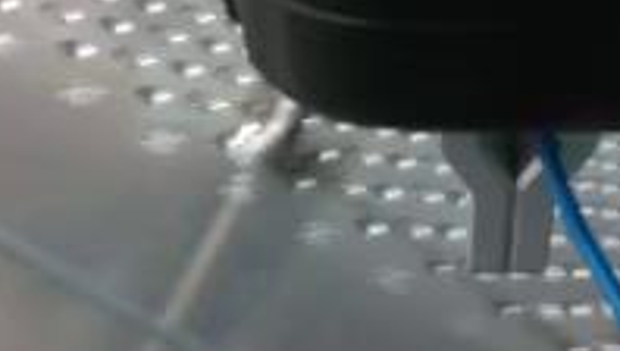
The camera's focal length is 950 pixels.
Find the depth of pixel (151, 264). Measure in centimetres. 18.7 centimetres
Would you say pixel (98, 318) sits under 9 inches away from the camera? Yes
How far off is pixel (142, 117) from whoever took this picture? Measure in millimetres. 225 millimetres
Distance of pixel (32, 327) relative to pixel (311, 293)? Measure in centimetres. 6.0 centimetres
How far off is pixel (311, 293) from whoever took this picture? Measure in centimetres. 20.2 centimetres
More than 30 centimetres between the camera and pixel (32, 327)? No
